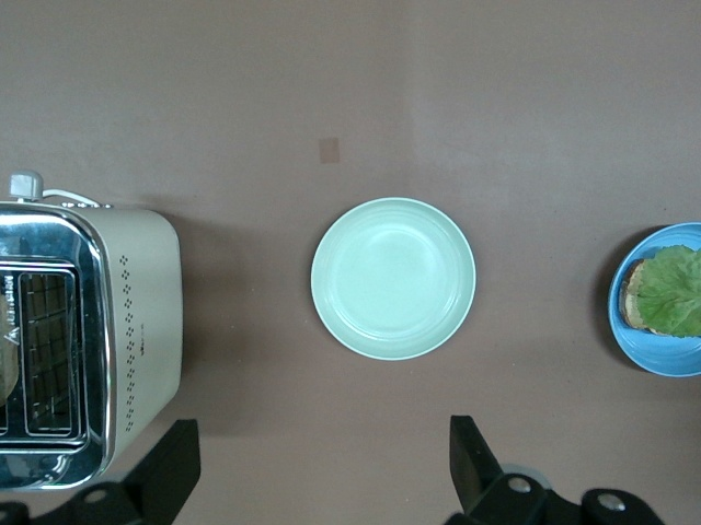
Am I right that the pale green plate at (x=393, y=279) is wider than 30 centimeters? Yes or no?
Answer:
No.
What's the camera's distance to the blue plate at (x=646, y=350) in centimeters?
Answer:
54.6 centimeters.
The pale green plate at (x=393, y=279) or the toaster, farther from camera?
Answer:
The pale green plate.
